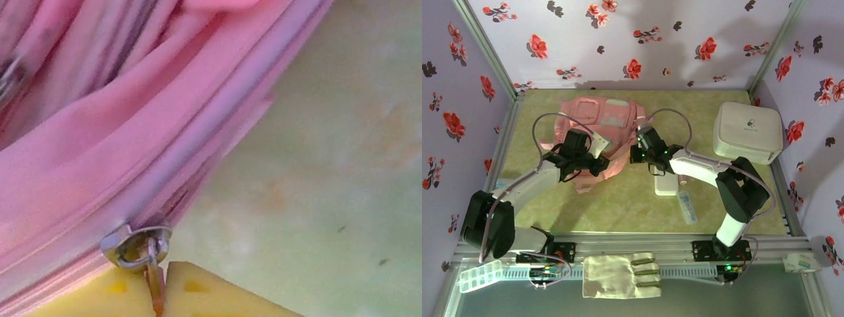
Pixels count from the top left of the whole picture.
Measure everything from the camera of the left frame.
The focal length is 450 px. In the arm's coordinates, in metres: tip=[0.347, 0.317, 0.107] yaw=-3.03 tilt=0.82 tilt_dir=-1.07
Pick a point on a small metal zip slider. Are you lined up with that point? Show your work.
Small metal zip slider: at (137, 244)
Spot straight below the gripper: (247, 270)
Error right in the picture: about 0.001 m
Error up in the picture: about 0.008 m
Picture right, in the arm's axes = (cos(yaw), sin(yaw)) = (cos(-3.03), sin(-3.03)) = (-0.994, -0.111)
Picture up, in the arm's axes = (-sin(yaw), cos(yaw)) = (0.111, -0.994)
Move = error right * picture right + error up * picture up = 0.001 * (-0.994, -0.111) + 0.008 * (0.111, -0.994) = (0.000, -0.008) m
Goal = tip + move = (0.347, 0.317) + (0.000, -0.008) = (0.347, 0.309) m
Length of the move = sqrt(0.000^2 + (-0.008)^2) = 0.008 m
Lined up (within 0.02 m)? 0.008 < 0.02, so yes
